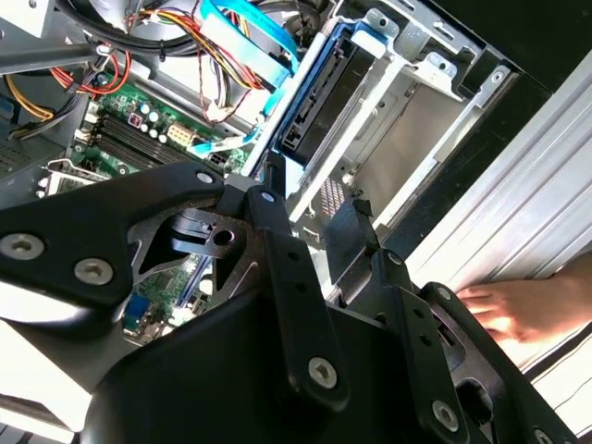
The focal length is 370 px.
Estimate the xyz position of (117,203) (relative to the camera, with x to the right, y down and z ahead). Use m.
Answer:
(-0.040, -0.004, 0.082)

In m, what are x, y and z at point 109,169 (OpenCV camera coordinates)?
(-0.181, -0.049, 0.356)

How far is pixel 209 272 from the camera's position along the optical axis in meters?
0.409

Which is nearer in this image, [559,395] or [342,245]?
[342,245]

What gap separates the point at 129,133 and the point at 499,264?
414mm

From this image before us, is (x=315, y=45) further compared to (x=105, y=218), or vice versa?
(x=315, y=45)

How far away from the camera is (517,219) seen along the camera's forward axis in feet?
1.264

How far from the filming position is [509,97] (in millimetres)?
166

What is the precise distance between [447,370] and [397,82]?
29.5 centimetres

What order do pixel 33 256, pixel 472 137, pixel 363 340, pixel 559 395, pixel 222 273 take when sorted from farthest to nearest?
pixel 559 395
pixel 472 137
pixel 222 273
pixel 363 340
pixel 33 256

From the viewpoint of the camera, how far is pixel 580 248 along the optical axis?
398 millimetres

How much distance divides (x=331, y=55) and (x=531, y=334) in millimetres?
379

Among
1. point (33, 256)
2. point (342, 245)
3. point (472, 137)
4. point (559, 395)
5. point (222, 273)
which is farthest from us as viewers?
point (559, 395)

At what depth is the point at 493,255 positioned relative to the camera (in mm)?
407

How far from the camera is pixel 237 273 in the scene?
101mm

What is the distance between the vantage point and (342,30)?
179 millimetres

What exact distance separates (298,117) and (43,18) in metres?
0.127

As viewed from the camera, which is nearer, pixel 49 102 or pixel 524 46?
pixel 524 46

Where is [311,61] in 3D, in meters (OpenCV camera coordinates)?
(0.009, -0.081, 0.186)

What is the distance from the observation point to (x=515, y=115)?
169 millimetres

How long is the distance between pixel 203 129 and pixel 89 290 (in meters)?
0.298

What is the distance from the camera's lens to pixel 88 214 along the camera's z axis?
0.075 meters

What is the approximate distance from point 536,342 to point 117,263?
462mm
